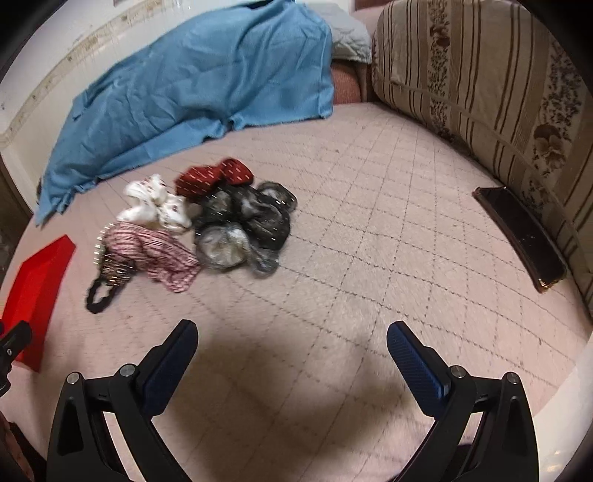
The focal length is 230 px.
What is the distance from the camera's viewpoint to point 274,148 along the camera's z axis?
341mm

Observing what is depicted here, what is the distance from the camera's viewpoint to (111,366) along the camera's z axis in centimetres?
14.2

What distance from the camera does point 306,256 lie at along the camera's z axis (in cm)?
19.8

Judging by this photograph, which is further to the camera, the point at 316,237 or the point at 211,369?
the point at 316,237

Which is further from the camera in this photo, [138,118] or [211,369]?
[138,118]

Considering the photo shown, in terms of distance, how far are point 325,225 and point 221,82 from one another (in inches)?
17.28

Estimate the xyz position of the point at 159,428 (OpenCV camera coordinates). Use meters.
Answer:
(-0.101, 0.129, 0.112)

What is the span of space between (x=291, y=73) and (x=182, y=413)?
61.8cm

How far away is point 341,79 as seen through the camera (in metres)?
0.459

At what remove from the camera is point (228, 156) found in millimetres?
351

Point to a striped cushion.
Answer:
(482,74)

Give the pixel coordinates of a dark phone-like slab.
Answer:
[519, 237]

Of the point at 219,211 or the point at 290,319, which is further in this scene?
the point at 219,211

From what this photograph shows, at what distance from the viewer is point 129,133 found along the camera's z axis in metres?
0.397

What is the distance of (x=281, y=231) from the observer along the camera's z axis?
0.179 metres

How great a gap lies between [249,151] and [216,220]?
21.7 cm

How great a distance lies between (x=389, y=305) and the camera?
15.6 centimetres

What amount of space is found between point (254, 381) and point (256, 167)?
0.912 feet

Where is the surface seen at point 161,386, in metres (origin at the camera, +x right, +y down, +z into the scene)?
(-0.049, 0.049, 0.065)
